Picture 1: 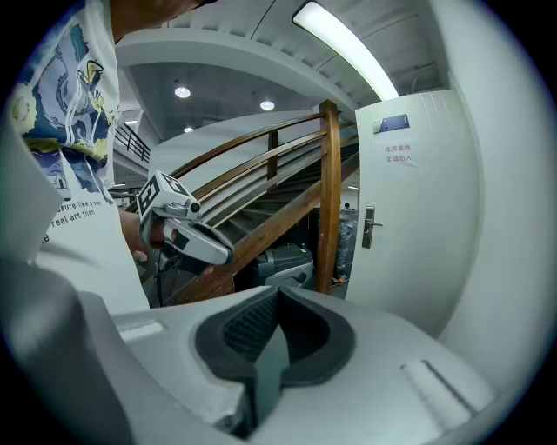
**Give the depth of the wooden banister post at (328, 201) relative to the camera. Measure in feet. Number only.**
4.2

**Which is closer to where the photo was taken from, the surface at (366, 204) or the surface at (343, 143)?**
surface at (366, 204)

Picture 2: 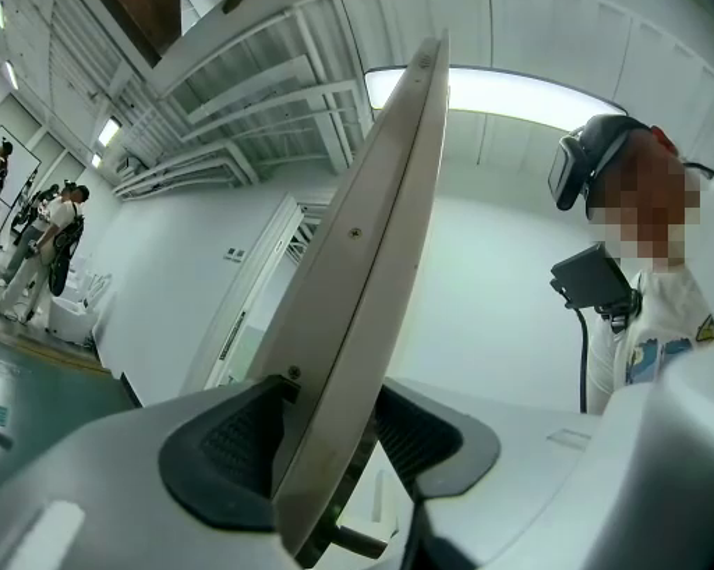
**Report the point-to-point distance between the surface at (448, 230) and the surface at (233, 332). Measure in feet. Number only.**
5.1

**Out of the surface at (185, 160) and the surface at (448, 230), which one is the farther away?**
surface at (185, 160)

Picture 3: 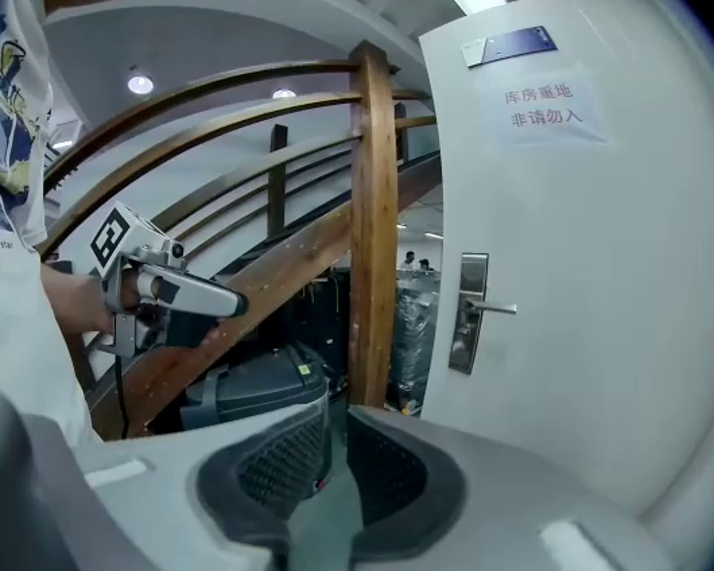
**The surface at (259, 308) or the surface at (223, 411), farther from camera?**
surface at (259, 308)

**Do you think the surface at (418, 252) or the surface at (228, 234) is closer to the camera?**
surface at (228, 234)

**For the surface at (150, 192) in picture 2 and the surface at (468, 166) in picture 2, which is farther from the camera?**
surface at (150, 192) in picture 2

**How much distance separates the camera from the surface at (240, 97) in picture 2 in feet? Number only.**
3.4

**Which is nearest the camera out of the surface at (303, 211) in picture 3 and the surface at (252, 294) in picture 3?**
surface at (252, 294) in picture 3

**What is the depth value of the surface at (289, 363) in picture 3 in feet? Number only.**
2.5

